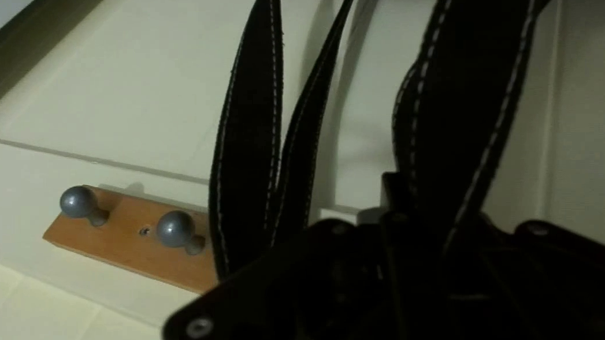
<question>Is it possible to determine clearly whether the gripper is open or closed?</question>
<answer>No, the gripper's state cannot be clearly determined because it appears mostly as a black silhouette.</answer>
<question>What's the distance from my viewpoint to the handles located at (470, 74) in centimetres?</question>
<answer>11.2</answer>
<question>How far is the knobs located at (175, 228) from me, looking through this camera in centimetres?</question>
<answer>22.1</answer>
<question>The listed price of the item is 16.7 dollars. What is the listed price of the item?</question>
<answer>16.7 dollars</answer>
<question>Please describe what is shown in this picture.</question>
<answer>The picture shows dark straps with pale stitching hanging above a black gripper, beside a wooden board with two rounded grey knobs mounted on a pale surface.</answer>
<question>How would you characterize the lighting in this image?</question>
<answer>Dim, with very dark shadows</answer>
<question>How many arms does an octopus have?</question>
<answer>Eight arms</answer>
